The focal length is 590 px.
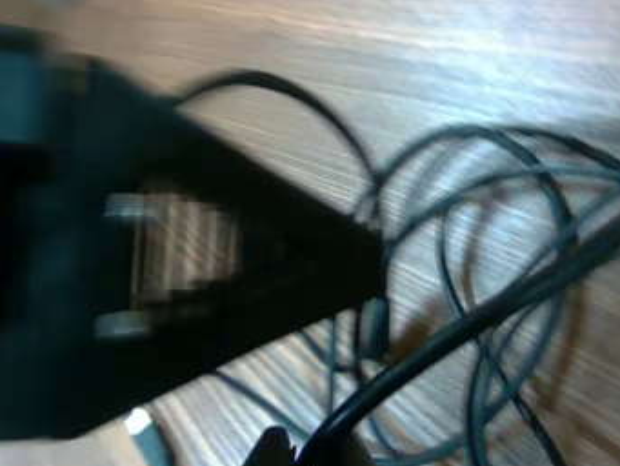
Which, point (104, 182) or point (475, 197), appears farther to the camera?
point (475, 197)

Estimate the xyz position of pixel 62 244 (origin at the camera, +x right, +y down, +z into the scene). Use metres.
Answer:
(-0.044, 0.002, 0.105)

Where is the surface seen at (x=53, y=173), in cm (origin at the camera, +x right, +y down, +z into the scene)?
(-4.5, -1.0, 10.3)

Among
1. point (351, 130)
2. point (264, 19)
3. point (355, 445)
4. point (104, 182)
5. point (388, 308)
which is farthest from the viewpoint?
point (264, 19)

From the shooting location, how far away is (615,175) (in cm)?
18.7

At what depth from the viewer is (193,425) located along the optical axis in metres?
0.30

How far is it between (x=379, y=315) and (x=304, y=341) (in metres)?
0.04

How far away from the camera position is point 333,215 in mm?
135

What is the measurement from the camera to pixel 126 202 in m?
0.11

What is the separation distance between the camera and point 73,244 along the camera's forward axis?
106mm

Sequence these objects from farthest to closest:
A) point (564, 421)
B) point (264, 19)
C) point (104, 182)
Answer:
point (264, 19) → point (564, 421) → point (104, 182)

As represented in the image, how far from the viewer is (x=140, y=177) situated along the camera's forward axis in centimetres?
11.1

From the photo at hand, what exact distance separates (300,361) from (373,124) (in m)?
0.11

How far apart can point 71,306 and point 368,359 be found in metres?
0.15

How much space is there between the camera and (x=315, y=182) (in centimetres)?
28.5

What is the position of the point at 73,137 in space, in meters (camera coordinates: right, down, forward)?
(-0.042, -0.017, 0.104)

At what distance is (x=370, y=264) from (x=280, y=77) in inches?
8.20

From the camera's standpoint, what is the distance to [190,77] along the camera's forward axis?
0.40 metres

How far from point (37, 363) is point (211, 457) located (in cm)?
20.5

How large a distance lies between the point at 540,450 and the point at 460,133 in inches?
4.68

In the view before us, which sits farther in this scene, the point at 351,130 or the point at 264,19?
the point at 264,19

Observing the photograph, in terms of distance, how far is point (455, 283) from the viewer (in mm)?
219

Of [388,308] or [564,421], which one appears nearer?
[564,421]
